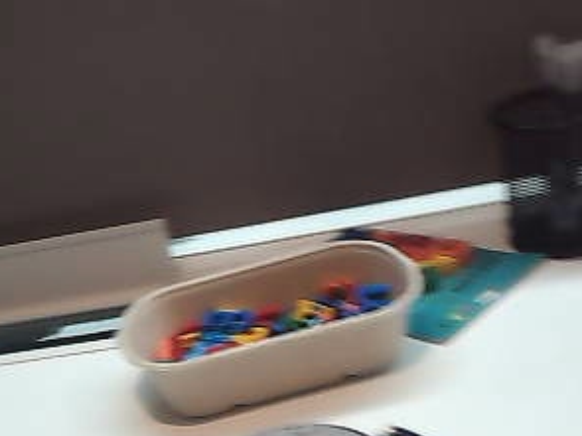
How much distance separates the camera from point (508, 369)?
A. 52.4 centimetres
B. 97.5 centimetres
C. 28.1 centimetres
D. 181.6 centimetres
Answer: A
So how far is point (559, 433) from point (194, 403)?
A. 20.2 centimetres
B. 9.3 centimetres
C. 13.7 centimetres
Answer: A
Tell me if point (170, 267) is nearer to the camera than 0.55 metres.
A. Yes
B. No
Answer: B
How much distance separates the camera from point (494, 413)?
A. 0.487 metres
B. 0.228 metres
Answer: A
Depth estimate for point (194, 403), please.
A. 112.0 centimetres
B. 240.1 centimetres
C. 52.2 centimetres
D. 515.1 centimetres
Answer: C
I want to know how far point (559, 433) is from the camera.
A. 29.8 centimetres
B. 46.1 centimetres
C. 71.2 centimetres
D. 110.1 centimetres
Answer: B
